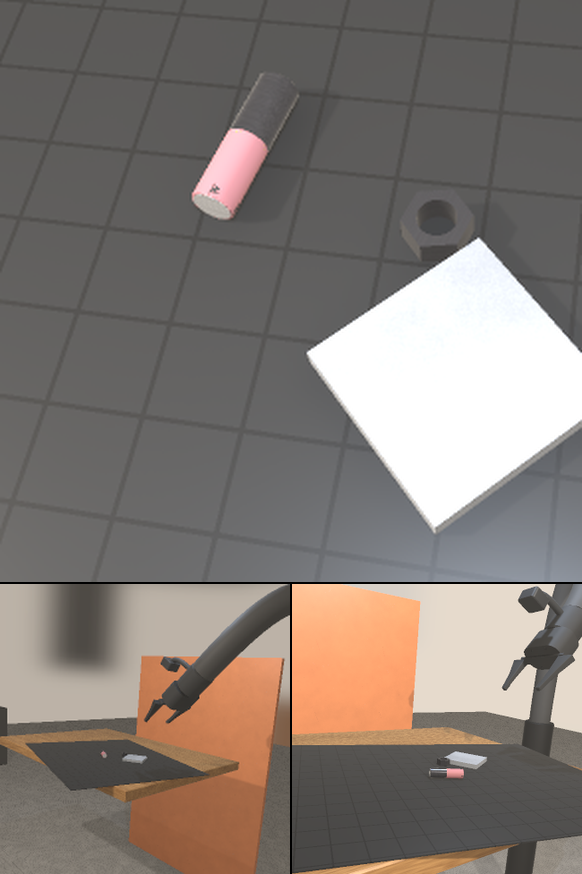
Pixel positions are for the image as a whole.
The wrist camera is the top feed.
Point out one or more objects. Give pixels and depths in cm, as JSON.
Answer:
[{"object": "battery", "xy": [246, 145], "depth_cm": 33.2}, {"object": "tile", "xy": [460, 383], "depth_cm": 29.1}, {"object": "nut", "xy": [436, 208], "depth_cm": 32.0}]

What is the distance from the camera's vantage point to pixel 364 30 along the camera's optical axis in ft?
1.19

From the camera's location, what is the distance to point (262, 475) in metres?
0.30

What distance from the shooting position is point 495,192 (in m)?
0.33

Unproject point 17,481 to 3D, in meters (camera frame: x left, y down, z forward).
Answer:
(0.077, 0.054, 0.308)

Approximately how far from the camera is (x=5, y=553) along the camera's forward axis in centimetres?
29.9

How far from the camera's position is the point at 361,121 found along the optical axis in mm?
346

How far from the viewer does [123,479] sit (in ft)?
0.99

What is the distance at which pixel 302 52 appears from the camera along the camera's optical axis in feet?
1.19

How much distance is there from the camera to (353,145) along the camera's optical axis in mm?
342

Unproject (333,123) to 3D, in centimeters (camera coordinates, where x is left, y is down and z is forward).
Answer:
(-1.4, -5.5, 34.7)
